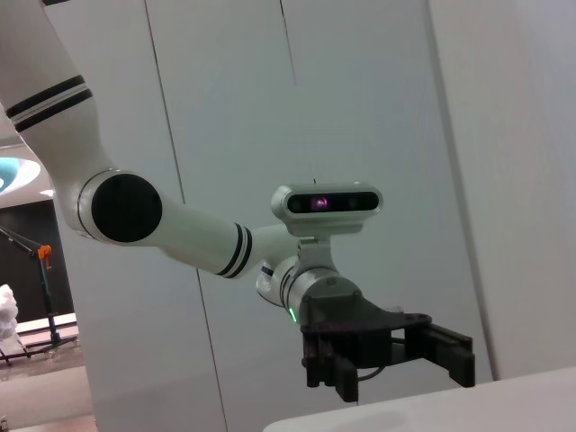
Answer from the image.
Q: I'm wondering how far point 496,235 is from point 274,329. In metres, please.
A: 0.63 m
Q: Point 496,235 is how far from the camera? In metres, please.
A: 1.30 m
Q: Estimate the camera's range to point 443,293. In metres, please.
A: 1.46 m
Q: Please estimate how far point 443,293 lies from point 463,259. In metres, please.
A: 0.11 m
Q: How far does the camera sit from point 418,287? In metres, please.
A: 1.47 m
